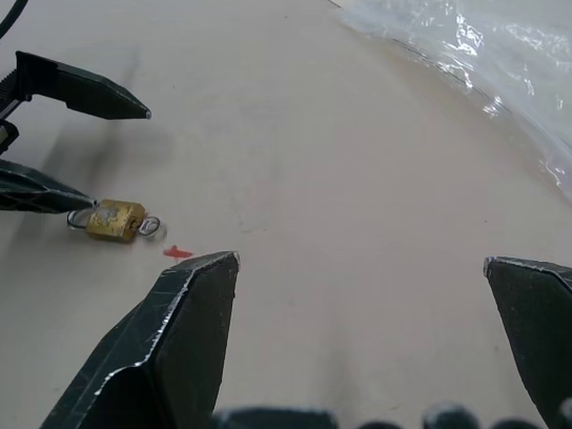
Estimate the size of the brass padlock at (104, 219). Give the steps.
Actual size: about 5.3 cm
Opposite edges: (69, 215), (160, 226)
Apparent size = sqrt((160 - 69)^2 + (226 - 215)^2) = 92 px
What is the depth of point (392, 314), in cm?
18.8
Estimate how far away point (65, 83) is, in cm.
24.3
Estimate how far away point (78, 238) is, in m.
0.222
